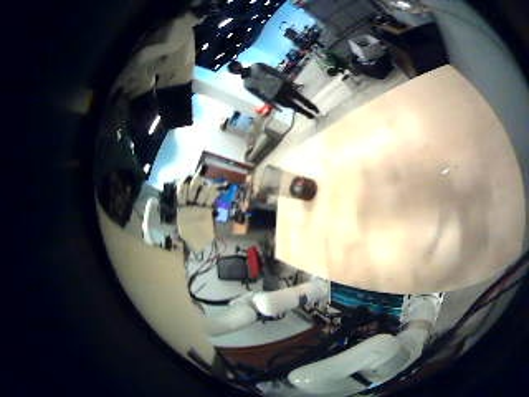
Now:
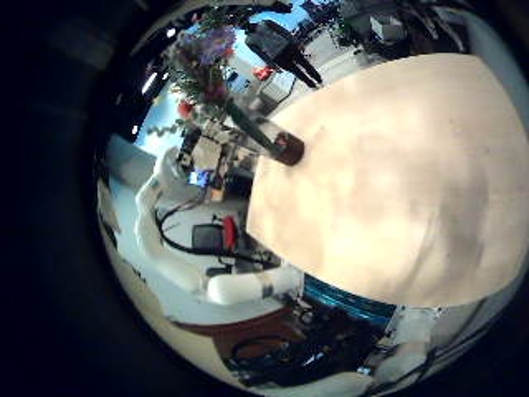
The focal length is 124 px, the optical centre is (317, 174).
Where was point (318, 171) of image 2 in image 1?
[329, 202]
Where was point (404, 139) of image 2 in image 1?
[386, 172]
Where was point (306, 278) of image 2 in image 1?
[333, 286]
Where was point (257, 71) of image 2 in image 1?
[258, 109]
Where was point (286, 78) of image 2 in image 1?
[286, 113]
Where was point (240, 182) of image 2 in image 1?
[261, 214]
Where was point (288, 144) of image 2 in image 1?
[304, 185]
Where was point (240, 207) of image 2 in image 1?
[262, 237]
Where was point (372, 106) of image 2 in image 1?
[362, 147]
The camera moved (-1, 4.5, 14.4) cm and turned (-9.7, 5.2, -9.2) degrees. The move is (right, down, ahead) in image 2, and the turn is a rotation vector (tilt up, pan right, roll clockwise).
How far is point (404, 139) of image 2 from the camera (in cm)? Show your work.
Same point in image 1: (386, 172)
Lens distortion: too large to triangulate
Estimated depth ~ 25.8 cm
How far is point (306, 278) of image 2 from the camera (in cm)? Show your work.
Same point in image 1: (333, 286)
Lens distortion: too large to triangulate
Estimated depth ~ 36.4 cm
